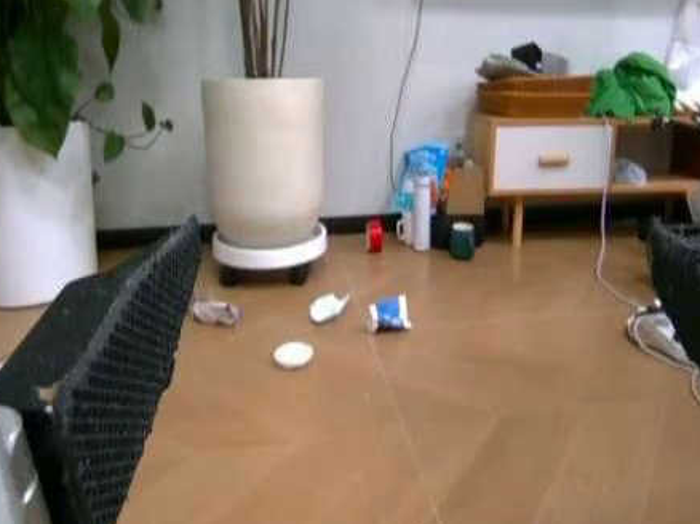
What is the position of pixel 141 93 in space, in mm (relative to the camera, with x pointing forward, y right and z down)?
(1956, -789, -482)

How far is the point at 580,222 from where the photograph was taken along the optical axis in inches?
89.58

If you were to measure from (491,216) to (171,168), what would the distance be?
52.59 inches

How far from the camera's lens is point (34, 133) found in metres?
1.405

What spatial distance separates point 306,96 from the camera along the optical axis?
157.2 cm

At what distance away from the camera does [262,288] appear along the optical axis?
166.2cm

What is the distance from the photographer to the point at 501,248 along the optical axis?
1965mm

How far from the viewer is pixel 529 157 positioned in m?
1.888

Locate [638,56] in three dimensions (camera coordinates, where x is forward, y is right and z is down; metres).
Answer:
(1.972, 1.160, -0.616)

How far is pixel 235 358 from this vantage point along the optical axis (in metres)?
1.270

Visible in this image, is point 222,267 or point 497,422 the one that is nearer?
point 497,422

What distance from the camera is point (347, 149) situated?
2.104 m

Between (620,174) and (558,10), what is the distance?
0.594 meters

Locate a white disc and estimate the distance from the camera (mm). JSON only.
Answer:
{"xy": [293, 355], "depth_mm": 1245}

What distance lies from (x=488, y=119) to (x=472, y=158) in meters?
0.156

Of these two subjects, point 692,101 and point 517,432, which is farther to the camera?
point 692,101

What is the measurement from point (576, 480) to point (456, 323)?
56.9 cm

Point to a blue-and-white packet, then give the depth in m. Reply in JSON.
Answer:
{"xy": [389, 313], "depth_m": 1.368}

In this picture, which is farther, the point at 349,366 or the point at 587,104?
the point at 587,104
